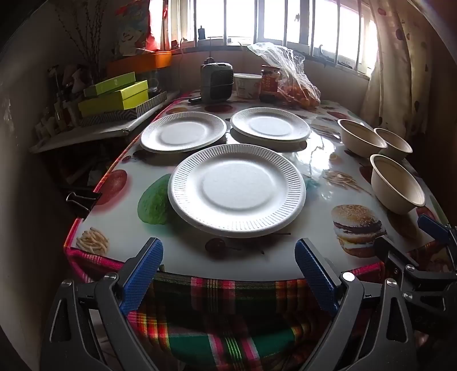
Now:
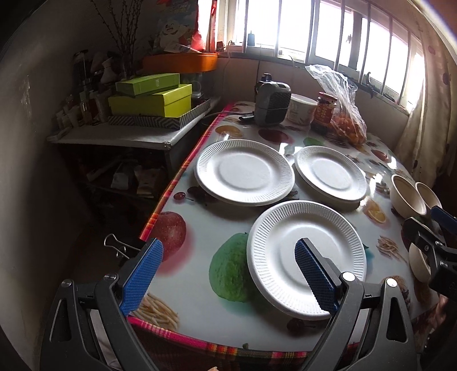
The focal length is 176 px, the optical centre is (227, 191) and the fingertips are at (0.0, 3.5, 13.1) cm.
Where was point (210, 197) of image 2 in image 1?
[150, 154]
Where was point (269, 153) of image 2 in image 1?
[205, 117]
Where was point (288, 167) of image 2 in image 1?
[221, 123]
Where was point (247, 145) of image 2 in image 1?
[187, 115]
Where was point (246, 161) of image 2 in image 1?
[185, 127]
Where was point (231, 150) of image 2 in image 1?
[174, 121]
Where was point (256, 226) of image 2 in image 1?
[180, 165]
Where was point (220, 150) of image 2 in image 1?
[163, 122]
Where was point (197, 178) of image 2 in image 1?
[141, 143]
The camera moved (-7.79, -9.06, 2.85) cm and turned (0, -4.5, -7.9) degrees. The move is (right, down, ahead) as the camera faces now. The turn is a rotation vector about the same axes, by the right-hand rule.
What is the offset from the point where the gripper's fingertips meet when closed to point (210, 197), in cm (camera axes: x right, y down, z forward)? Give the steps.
In image 1: (150, 154)
Lens distortion: too large to triangulate
Depth ~ 26.7 cm
Right of the camera = (x - centre x) * depth / focal length = (210 - 227) * 26.7 / 176 = -2.6 cm
Down from the camera = (y - centre y) * depth / focal length = (197 - 191) * 26.7 / 176 = 0.9 cm
Offset = (right, down, depth) - fingertips = (-2.6, 0.9, 26.7) - (0.0, 3.5, 13.1) = (-2.6, -2.6, 13.6) cm
Between the fingers? no
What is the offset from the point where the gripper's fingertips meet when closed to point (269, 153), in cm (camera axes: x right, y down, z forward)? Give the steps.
In image 1: (205, 117)
Lens distortion: small
Corrected for the turn = (205, 117) rotated by (0, 4.5, 7.9) degrees = (229, 116)
Shift in x = 229 - 269 = -40 px
Pixels from centre = 229 - 227 = 2 px
Depth = (focal length * move right - pixels from centre * move ahead) / shift = (176 * (-7.79) - 2 * 2.85) / (-40) = (-1371.04 - 5.7) / (-40) = -1376.74 / (-40) = 34.4 cm
Right of the camera ~ 8.5 cm
Down from the camera ~ -7.8 cm
Offset = (right, down, depth) - fingertips = (8.5, -7.8, 34.4) - (0.0, 3.5, 13.1) = (8.5, -11.3, 21.3) cm
Between the fingers? no
